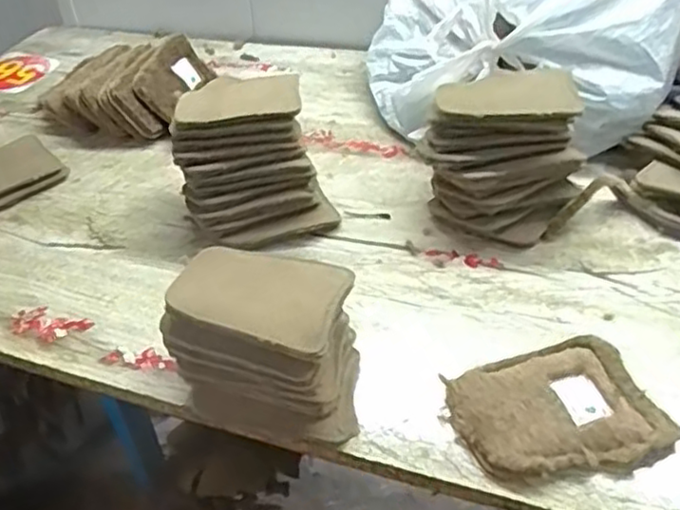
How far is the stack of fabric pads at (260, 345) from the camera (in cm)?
48.0
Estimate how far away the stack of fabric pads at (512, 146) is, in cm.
60.4
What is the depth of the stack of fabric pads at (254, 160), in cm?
62.2
